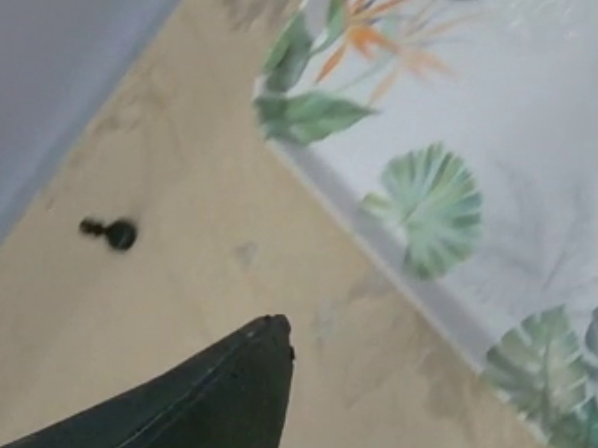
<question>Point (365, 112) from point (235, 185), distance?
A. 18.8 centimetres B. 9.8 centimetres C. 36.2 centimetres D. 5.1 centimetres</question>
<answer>B</answer>
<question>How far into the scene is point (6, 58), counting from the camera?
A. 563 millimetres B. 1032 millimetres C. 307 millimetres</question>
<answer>A</answer>
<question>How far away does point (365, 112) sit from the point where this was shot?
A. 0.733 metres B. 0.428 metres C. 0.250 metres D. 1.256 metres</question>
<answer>B</answer>
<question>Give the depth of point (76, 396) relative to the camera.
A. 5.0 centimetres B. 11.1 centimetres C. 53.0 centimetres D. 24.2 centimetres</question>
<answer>C</answer>
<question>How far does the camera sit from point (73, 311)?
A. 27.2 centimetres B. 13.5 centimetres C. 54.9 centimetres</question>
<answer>C</answer>
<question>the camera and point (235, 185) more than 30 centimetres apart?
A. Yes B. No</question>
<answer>A</answer>
